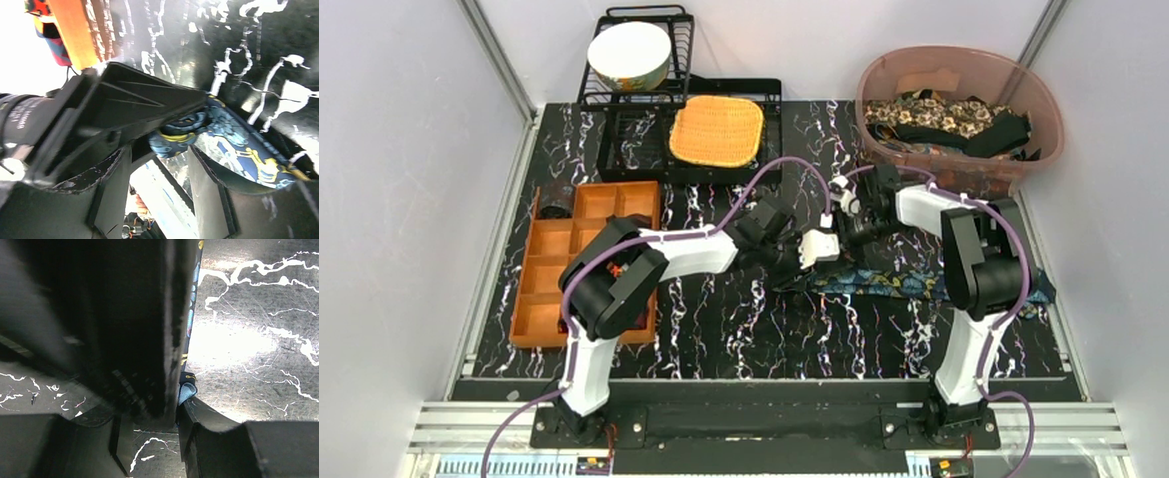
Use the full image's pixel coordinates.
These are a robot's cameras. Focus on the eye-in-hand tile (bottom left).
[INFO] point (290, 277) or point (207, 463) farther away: point (290, 277)
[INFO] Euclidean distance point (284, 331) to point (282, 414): 2.6 in
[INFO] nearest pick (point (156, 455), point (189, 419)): point (189, 419)
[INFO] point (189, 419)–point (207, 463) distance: 1.4 in
